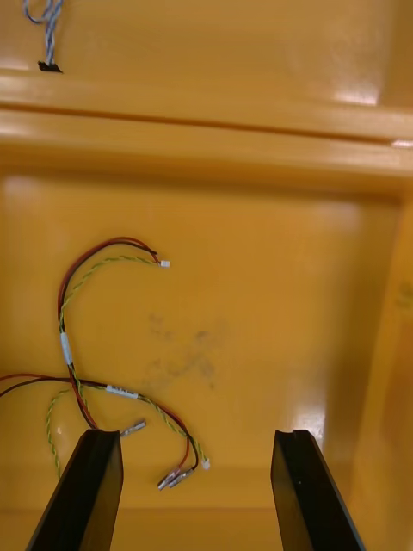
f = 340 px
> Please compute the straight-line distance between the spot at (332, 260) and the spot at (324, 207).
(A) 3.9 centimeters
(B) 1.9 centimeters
A
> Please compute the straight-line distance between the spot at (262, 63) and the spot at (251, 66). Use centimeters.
0.8 centimeters
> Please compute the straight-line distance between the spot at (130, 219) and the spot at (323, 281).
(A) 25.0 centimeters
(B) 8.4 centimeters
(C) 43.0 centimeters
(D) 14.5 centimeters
D
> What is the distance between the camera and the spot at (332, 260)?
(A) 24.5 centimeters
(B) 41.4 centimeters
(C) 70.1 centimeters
A
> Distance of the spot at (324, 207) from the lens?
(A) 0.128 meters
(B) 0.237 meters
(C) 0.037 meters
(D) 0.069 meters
B
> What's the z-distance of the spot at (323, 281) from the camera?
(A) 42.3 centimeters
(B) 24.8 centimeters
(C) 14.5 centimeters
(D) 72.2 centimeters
B
